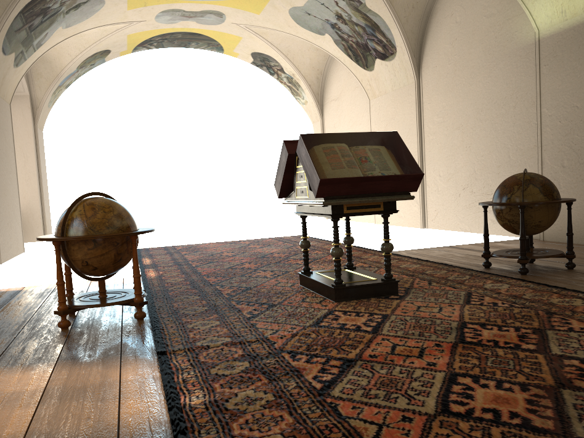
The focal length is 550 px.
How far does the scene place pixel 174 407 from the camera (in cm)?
338

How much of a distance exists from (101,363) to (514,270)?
588cm

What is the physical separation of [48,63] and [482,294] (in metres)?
17.8

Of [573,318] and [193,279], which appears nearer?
[573,318]

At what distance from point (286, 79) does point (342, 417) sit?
21414 mm

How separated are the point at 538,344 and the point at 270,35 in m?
18.0

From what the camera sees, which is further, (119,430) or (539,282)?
(539,282)

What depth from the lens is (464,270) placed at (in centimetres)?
789

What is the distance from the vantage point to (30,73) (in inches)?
754

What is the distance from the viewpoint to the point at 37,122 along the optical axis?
784 inches

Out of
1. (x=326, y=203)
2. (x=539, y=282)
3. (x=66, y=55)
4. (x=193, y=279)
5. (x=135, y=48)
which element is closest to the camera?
(x=326, y=203)

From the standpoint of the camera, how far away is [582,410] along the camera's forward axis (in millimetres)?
3006

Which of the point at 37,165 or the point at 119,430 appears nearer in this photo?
the point at 119,430

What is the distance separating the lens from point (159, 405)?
348 cm

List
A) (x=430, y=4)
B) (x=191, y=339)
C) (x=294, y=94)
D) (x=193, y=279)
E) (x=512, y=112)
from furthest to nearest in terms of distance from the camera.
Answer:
(x=294, y=94), (x=430, y=4), (x=512, y=112), (x=193, y=279), (x=191, y=339)

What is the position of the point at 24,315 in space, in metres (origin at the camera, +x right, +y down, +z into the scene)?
(-3.26, 1.18, 6.58)

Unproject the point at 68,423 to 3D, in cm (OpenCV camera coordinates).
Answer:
(-136, 124, 328)

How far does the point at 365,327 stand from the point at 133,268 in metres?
2.61

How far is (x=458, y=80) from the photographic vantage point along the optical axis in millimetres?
13832

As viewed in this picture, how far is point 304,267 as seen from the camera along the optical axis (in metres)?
7.37

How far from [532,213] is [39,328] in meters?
6.35

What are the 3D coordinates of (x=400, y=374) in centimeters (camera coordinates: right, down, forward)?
(75, 107, 375)

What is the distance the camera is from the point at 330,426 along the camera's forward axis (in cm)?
296
